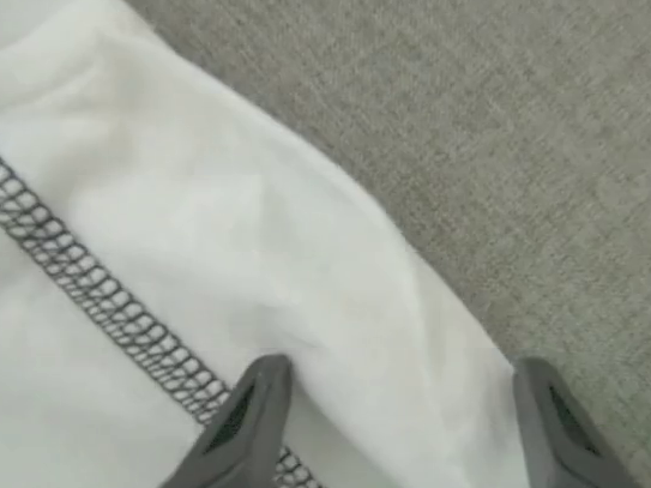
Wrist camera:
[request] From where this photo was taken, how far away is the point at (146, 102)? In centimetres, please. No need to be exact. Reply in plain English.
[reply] The point at (146, 102) lies at roughly 11 centimetres from the camera.
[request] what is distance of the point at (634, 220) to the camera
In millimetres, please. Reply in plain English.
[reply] Seen from the camera, the point at (634, 220) lies at a depth of 121 millimetres.
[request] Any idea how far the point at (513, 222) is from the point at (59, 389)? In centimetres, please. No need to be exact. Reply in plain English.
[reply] The vector from the point at (513, 222) to the point at (59, 389) has a length of 9 centimetres.
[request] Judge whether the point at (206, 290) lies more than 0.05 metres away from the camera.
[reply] Yes
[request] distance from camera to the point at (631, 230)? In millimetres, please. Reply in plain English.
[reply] The distance from the camera to the point at (631, 230) is 120 millimetres.
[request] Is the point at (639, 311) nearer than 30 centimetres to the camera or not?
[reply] Yes
